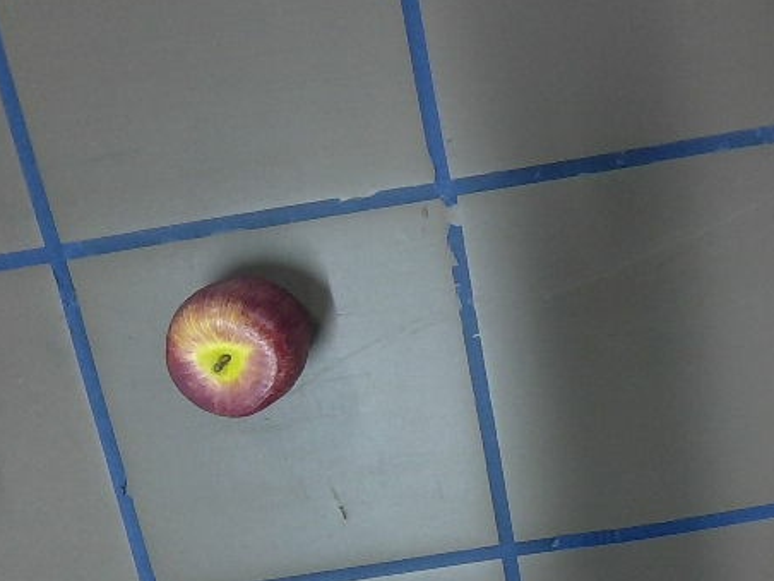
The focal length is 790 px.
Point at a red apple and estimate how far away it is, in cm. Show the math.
Location: (238, 338)
Opposite edges: (185, 396), (288, 293)
Size in the image = sqrt((288 - 185)^2 + (396 - 293)^2) = 146 px
Actual size ≈ 7.9 cm
Distance from the camera = focal length * actual size / size in the image = 790 * 7.9 / 146 = 42.7 cm
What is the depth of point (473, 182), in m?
0.469
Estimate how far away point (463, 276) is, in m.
0.482
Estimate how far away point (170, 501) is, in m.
0.517
